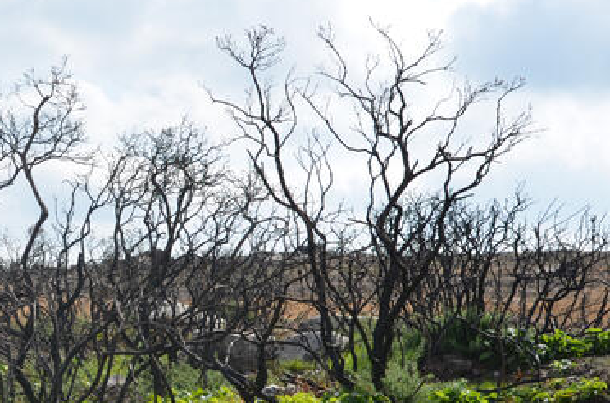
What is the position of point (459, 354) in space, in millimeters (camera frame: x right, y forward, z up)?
(2124, 13435, -2135)

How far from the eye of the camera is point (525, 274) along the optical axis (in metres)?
15.9

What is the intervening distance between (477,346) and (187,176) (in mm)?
5131

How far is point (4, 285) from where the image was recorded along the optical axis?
8498mm

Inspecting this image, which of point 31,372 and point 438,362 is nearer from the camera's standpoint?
point 31,372

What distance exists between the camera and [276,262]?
16415mm

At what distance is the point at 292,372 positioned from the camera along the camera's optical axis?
13.0m

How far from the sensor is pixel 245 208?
1270cm

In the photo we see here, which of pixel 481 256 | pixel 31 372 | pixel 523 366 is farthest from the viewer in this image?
pixel 481 256

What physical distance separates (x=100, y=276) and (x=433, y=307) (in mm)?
5609

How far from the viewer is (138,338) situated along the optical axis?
8.68 m

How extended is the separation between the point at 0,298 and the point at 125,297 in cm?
227

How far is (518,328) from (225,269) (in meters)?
4.34

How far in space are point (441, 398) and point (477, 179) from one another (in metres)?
2.65

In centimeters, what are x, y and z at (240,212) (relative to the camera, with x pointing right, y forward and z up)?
(-88, 1254, -15)

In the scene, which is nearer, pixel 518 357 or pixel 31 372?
pixel 31 372

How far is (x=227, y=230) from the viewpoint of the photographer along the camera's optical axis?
41.8ft

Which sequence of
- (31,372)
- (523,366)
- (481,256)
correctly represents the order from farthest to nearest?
(481,256), (523,366), (31,372)

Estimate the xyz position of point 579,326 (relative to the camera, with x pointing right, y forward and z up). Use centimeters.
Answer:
(480, 1733, -222)

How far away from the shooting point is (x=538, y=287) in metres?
15.6

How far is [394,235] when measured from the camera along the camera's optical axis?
33.1 ft

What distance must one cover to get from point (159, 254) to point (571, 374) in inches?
206

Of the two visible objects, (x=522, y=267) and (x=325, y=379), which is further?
(x=522, y=267)
